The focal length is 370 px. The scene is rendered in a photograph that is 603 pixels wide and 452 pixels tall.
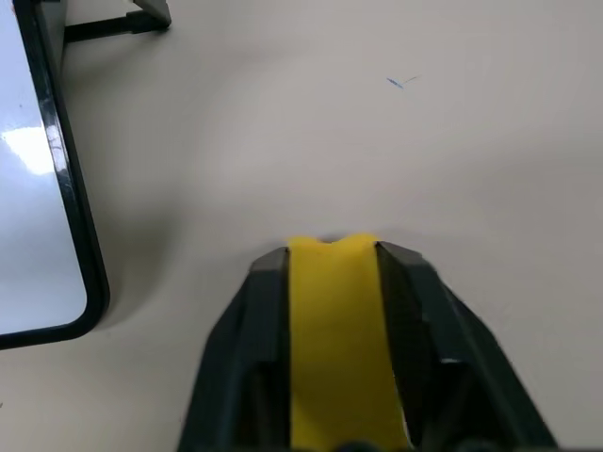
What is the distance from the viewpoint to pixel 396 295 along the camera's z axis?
81 millimetres

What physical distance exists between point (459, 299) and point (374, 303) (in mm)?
26

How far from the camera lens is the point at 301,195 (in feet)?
0.419

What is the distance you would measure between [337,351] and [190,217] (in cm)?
6.8

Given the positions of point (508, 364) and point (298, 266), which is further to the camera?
point (298, 266)

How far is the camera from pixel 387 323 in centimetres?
8.6

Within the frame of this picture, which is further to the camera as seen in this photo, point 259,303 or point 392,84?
point 392,84

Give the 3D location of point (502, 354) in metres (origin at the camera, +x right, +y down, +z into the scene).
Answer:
(0.036, 0.023, 0.064)

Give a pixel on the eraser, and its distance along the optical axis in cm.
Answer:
(334,348), 9.0 cm

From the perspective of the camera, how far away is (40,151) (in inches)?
3.74

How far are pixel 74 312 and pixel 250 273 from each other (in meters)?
0.058

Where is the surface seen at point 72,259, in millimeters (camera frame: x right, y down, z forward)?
(-60, 9, 99)

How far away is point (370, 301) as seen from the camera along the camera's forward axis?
9.4 centimetres

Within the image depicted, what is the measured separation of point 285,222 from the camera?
12.5 centimetres

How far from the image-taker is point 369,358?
0.088m

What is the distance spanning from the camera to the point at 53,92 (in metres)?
0.094

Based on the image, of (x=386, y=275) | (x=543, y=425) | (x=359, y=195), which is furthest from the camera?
(x=359, y=195)
